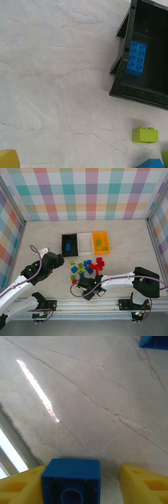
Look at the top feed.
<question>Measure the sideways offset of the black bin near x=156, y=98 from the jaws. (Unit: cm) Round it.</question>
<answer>right: 9</answer>
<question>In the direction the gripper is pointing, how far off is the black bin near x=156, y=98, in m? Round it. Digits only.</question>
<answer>0.19</answer>
